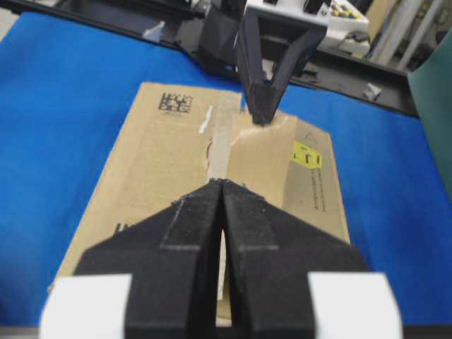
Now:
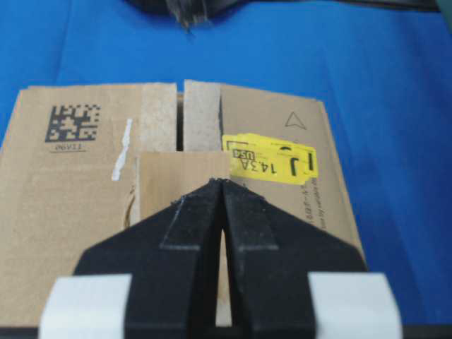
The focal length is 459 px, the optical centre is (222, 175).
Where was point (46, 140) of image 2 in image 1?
[158, 109]
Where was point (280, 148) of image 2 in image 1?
[300, 147]
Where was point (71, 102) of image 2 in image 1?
[175, 92]
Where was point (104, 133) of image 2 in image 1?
[195, 110]
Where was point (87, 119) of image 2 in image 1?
[185, 102]
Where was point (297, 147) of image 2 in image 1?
[310, 150]
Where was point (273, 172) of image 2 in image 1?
[295, 157]
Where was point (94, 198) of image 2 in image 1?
[187, 140]
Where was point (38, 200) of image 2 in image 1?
[153, 134]
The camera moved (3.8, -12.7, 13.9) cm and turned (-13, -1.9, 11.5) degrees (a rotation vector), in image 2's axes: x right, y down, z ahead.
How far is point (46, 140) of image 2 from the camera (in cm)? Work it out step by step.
Match in image 1: (158, 109)
Lens distortion: small
Corrected for the turn = (158, 109) rotated by (13, 1.9, -11.5) degrees = (147, 12)
Shift in y = 12 - 140 = -128 px
Pixels from centre = 12 - 175 = -163 px
Depth = (focal length * move down - pixels from centre * move ahead) / shift = (459 * (-12.7) - (-163) * 13.9) / (-128) = (-5829.3 - (-2265.7)) / (-128) = -3563.6 / (-128) = 27.8 cm
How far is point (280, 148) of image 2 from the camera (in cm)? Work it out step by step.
Match in image 1: (300, 147)
Lens distortion: small
Corrected for the turn = (300, 147) rotated by (13, 1.9, -11.5) degrees = (301, 22)
Shift in y = 22 - 148 = -126 px
Pixels from centre = 22 - 175 = -153 px
Depth = (focal length * move down - pixels from centre * move ahead) / shift = (459 * (-12.7) - (-153) * 13.9) / (-126) = (-5829.3 - (-2126.7)) / (-126) = -3702.6 / (-126) = 29.4 cm
